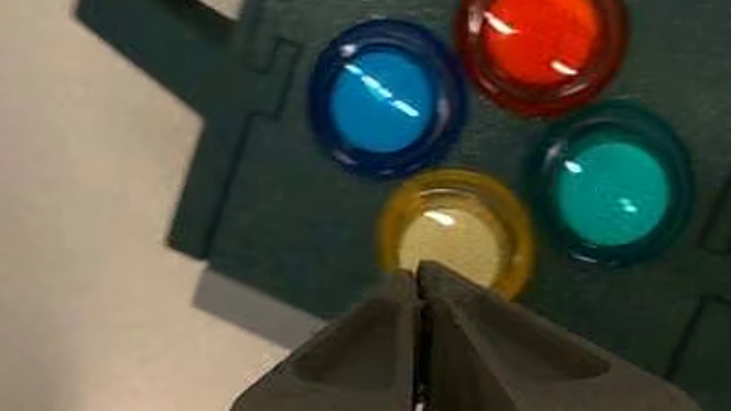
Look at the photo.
Q: Would the left arm have the shorter reach to the orange-red button near (539,28), if arms stood at the photo's left and right edges?
A: no
Q: If the image were flipped top-to-bottom, would the orange-red button near (539,28) lie to the left or right of the blue button near (384,96)?
A: right
Q: The teal button near (610,186) never gets reached by a sideways scan starting at the image centre if the scan goes which way, left or right?
A: left
Q: From the camera's view, to catch the yellow button near (454,232) before it topples sideways into the teal button near (610,186), put the support on its left or right side?
A: right
